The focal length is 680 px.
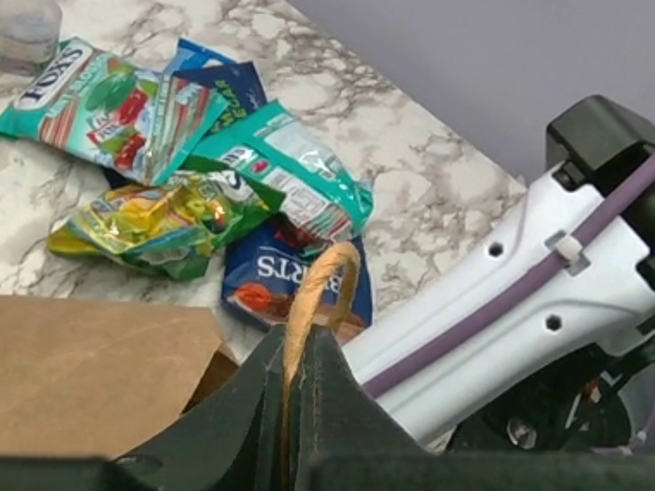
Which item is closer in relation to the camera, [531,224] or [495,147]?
[531,224]

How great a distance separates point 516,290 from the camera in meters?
0.238

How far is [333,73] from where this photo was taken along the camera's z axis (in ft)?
2.688

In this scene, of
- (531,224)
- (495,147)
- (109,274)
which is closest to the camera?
(531,224)

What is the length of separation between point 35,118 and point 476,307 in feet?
1.456

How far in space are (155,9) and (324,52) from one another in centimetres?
20.8

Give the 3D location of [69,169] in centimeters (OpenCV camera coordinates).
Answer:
(-21.5, -6.3, 56.4)

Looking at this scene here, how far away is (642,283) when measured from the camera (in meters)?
0.228

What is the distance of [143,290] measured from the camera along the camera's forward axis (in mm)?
521

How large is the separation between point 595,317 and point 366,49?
73.0 cm

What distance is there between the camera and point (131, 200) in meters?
0.514

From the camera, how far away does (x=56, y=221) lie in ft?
1.734

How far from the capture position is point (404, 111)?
0.831m

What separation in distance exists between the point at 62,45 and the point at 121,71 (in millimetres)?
78

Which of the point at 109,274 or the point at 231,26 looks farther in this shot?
the point at 231,26

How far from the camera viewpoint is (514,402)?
58.9 centimetres

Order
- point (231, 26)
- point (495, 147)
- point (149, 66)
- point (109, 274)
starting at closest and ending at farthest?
point (109, 274) → point (149, 66) → point (231, 26) → point (495, 147)

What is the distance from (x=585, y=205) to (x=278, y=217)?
366mm

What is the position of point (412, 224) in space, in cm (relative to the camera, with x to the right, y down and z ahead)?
(8.9, -2.1, 70.4)

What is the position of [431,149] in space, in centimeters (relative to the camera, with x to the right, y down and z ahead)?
(12.4, -11.4, 80.5)

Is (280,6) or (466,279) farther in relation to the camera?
(280,6)

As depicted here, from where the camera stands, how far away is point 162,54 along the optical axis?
0.709 metres
